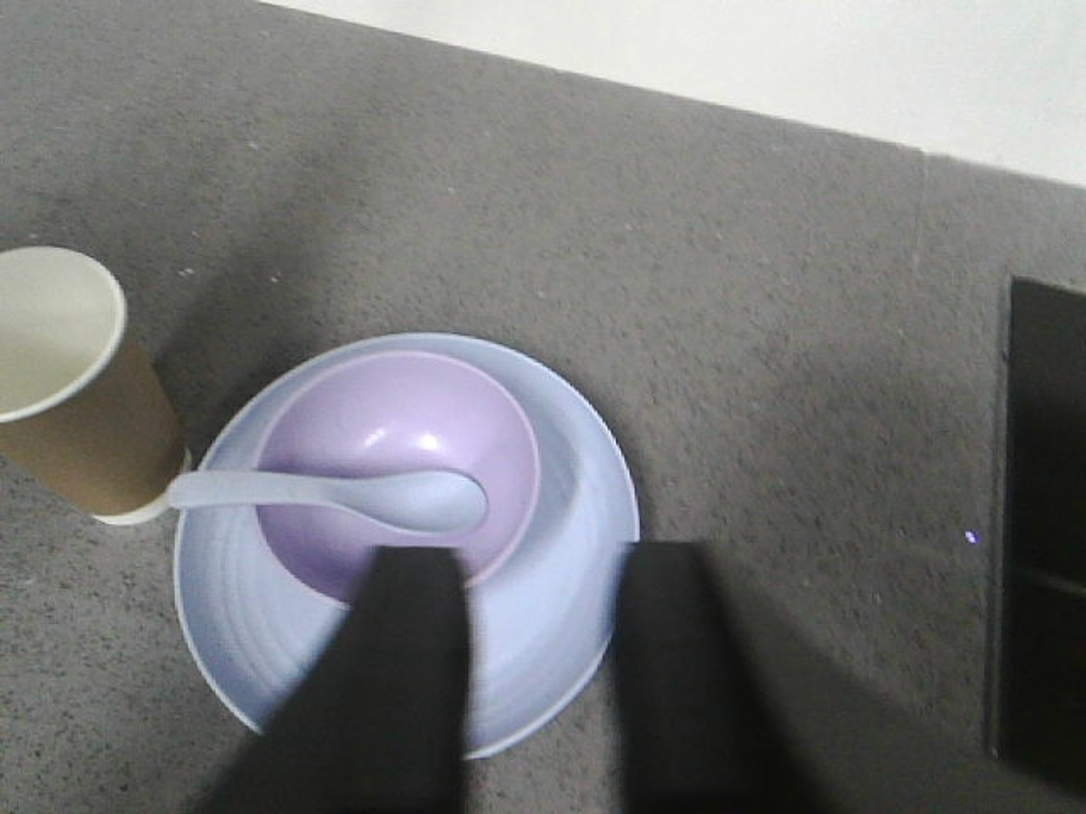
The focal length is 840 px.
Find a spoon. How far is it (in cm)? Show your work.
Location: (431, 501)
Opposite edges: (170, 501), (486, 501)
Size in pixels = 486 − 170 = 316 px
Real size ≈ 14.6 cm
Depth = focal length × real size / size in pixels = 840 × 14.6 / 316 = 38.8 cm
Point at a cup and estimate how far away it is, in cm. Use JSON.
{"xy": [89, 423], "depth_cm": 35.1}
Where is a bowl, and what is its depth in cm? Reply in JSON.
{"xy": [397, 411], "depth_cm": 43.6}
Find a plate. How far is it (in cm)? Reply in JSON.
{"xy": [258, 628], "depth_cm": 39.5}
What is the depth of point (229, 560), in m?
0.41
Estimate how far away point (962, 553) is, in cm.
43.2
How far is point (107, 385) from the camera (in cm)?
34.7
